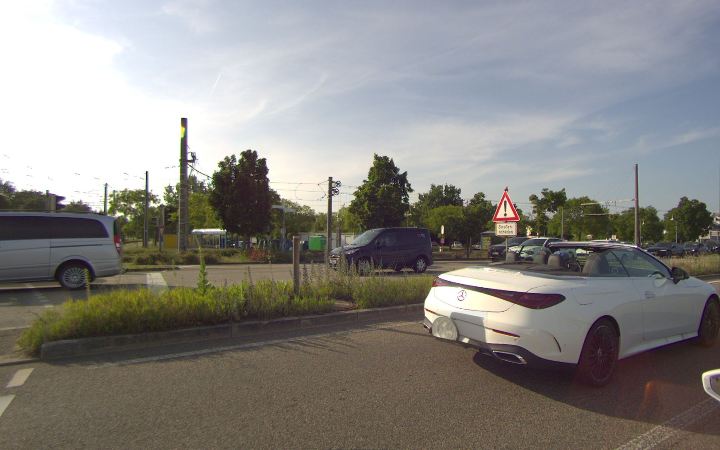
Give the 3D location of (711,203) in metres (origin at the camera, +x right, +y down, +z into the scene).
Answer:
(17.20, -1.16, 18.23)

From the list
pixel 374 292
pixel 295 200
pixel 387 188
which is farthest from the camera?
pixel 295 200

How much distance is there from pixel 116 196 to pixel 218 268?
47697 millimetres

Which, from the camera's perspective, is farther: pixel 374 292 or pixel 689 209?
pixel 689 209

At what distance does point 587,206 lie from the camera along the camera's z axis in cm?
6590

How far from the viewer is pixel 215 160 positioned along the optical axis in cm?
2840

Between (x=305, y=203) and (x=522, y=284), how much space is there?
2568 inches

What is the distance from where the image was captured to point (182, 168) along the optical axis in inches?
1109

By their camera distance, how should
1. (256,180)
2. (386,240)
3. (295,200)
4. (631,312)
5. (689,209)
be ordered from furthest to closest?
(295,200)
(689,209)
(256,180)
(386,240)
(631,312)

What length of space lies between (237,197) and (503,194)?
22079mm

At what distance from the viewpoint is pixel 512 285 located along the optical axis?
3308 millimetres

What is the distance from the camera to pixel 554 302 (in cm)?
333

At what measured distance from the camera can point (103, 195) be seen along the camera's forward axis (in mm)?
52017

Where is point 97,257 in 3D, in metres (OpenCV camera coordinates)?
(-6.93, 0.74, 9.64)

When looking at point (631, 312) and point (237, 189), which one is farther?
point (237, 189)

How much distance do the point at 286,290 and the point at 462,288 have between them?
3627 millimetres

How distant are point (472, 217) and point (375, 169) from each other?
9.07 metres

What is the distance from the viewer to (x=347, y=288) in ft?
22.7

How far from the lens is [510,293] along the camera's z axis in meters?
3.19

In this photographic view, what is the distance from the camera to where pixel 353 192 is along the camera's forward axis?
27.4 m

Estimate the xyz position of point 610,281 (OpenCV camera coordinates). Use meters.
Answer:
(2.67, 0.55, 3.98)

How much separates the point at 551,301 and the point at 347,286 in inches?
165

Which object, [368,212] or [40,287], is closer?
[40,287]
